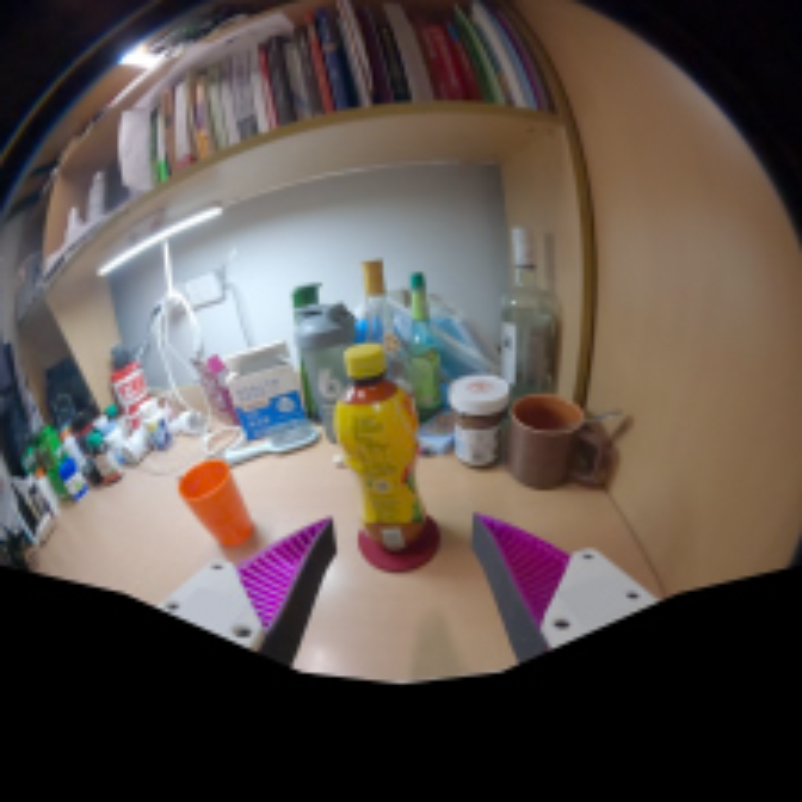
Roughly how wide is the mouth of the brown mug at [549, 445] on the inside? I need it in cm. 9.2
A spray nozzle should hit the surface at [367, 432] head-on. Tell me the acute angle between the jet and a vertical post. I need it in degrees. 79
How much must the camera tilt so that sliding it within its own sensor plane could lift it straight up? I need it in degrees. 28
